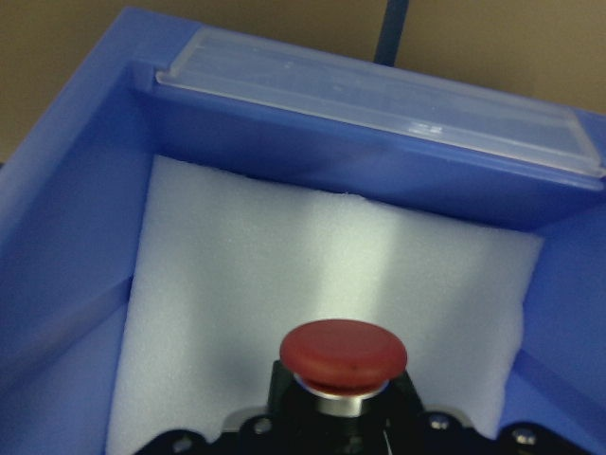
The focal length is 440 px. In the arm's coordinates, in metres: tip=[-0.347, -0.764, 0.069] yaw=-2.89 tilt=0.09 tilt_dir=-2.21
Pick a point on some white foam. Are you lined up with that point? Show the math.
White foam: at (244, 260)
Spot straight below the gripper: (337, 387)
Gap right in the picture ≈ -0.035 m
Gap up in the picture ≈ 0.043 m
Picture right, in the arm's axes = (cos(yaw), sin(yaw)) = (cos(-2.89), sin(-2.89)) = (-0.969, -0.249)
Picture up, in the arm's axes = (-sin(yaw), cos(yaw)) = (0.249, -0.969)
Move = gap right * picture right + gap up * picture up = -0.035 * (-0.969, -0.249) + 0.043 * (0.249, -0.969) = (0.045, -0.033) m
Target = tip + move = (-0.347, -0.764) + (0.045, -0.033) = (-0.302, -0.797) m
Distance to move = sqrt(0.045^2 + (-0.033)^2) = 0.056 m
Lined up (within 0.02 m)? 0.056 >= 0.02, so no
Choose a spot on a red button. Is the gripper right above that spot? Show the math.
Red button: at (339, 355)
Spot straight below the gripper: (337, 387)
Gap right in the picture ≈ -0.003 m
Gap up in the picture ≈ 0.021 m
Picture right, in the arm's axes = (cos(yaw), sin(yaw)) = (cos(-2.89), sin(-2.89)) = (-0.969, -0.249)
Picture up, in the arm's axes = (-sin(yaw), cos(yaw)) = (0.249, -0.969)
Move = gap right * picture right + gap up * picture up = -0.003 * (-0.969, -0.249) + 0.021 * (0.249, -0.969) = (0.008, -0.020) m
Target = tip + move = (-0.347, -0.764) + (0.008, -0.020) = (-0.339, -0.784) m
Distance to move = sqrt(0.008^2 + (-0.020)^2) = 0.022 m
Lined up (within 0.02 m)? 0.022 >= 0.02, so no
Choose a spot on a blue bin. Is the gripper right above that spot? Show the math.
Blue bin: at (180, 89)
Spot straight below the gripper: (337, 387)
Gap right in the picture ≈ -0.051 m
Gap up in the picture ≈ 0.105 m
Picture right, in the arm's axes = (cos(yaw), sin(yaw)) = (cos(-2.89), sin(-2.89)) = (-0.969, -0.249)
Picture up, in the arm's axes = (-sin(yaw), cos(yaw)) = (0.249, -0.969)
Move = gap right * picture right + gap up * picture up = -0.051 * (-0.969, -0.249) + 0.105 * (0.249, -0.969) = (0.076, -0.089) m
Target = tip + move = (-0.347, -0.764) + (0.076, -0.089) = (-0.271, -0.853) m
Distance to move = sqrt(0.076^2 + (-0.089)^2) = 0.117 m
Lined up (within 0.02 m)? 0.117 >= 0.02, so no
